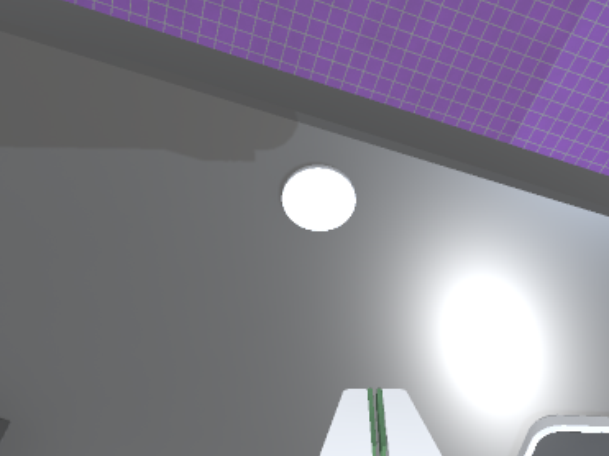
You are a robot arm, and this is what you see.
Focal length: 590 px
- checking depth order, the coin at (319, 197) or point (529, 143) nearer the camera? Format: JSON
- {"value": "coin at (319, 197)"}
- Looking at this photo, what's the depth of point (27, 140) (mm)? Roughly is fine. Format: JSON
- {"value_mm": 176}
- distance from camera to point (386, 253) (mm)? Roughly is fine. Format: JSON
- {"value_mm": 192}
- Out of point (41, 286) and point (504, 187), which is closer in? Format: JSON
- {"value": "point (504, 187)"}
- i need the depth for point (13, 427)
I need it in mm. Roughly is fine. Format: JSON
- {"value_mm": 253}
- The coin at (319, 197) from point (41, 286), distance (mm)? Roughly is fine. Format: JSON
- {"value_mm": 102}
